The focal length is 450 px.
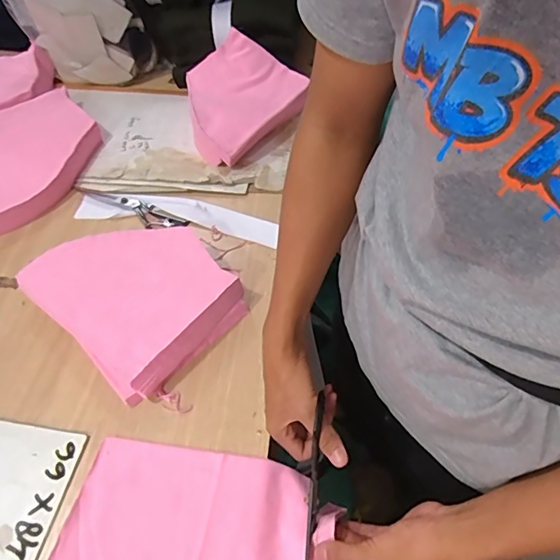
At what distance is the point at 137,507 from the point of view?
53.3 centimetres

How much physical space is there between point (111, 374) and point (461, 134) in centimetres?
48.4

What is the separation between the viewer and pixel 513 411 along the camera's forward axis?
358 mm

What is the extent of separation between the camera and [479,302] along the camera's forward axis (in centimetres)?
32.5

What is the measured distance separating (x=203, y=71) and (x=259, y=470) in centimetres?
72.1

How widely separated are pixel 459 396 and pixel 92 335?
1.503 feet

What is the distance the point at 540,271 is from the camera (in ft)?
0.93

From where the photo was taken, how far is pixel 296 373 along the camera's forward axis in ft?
1.67

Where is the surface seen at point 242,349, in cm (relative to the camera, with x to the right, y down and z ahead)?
(-5.2, 9.6, 64.6)

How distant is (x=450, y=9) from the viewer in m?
0.22

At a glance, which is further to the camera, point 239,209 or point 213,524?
point 239,209

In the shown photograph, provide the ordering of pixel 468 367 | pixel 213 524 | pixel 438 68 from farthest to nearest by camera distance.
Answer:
pixel 213 524 > pixel 468 367 > pixel 438 68

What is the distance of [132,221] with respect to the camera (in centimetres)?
80.3

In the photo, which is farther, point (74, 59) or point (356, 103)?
point (74, 59)

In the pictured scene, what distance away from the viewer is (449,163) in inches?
10.76

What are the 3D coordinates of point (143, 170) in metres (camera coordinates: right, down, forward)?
(-0.257, -0.208, 0.860)

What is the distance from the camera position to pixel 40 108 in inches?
36.51

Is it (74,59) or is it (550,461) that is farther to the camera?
(74,59)

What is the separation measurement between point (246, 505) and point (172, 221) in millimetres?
462

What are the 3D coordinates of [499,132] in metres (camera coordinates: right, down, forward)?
(0.121, -0.081, 0.240)

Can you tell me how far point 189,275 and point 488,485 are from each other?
1.488 ft

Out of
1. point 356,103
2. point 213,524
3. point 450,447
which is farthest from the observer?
point 213,524

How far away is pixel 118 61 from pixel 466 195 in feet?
3.13
